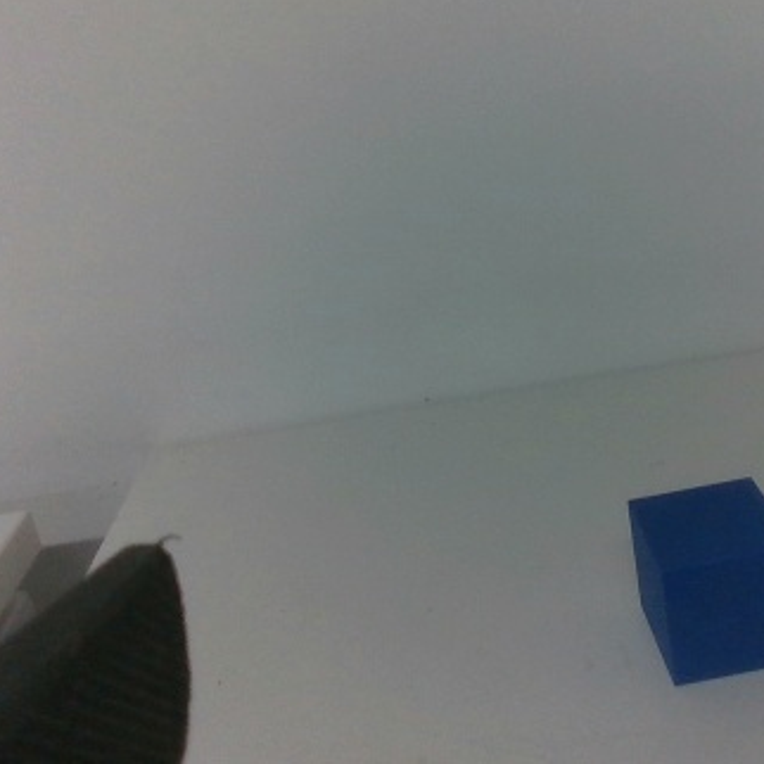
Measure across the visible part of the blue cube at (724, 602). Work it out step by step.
Physical size ≈ 6.9 cm
Edge pixels: (703, 486), (738, 672)
Size in the image = √((738 - 703)² + (672 - 486)²) = 189 px
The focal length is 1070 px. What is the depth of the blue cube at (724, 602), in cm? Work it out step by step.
Distance from the camera = focal length × physical size / size in the image = 1070 × 6.9 / 189 = 39.1 cm
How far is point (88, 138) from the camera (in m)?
0.588
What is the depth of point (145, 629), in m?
0.107
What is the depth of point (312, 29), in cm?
57.0
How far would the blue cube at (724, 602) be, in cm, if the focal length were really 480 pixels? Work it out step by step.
Distance from the camera = focal length × physical size / size in the image = 480 × 6.9 / 189 = 17.5 cm
